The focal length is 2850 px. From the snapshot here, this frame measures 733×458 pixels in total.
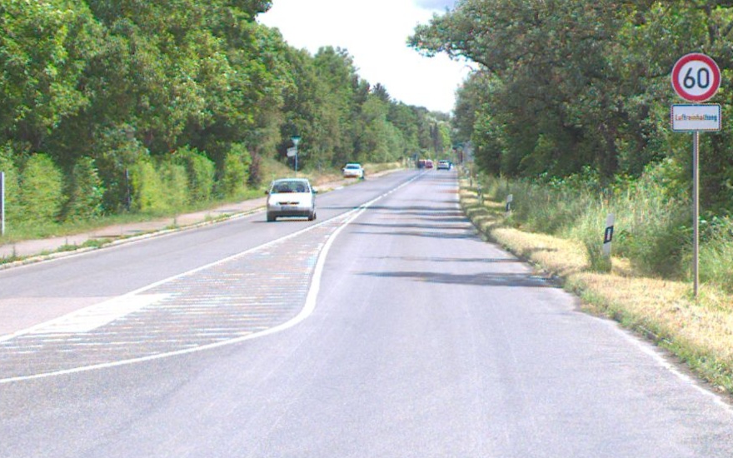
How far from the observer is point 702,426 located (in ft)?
59.3

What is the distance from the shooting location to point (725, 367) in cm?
2294

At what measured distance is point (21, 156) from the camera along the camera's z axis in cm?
7620

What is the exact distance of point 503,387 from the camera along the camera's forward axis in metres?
21.2
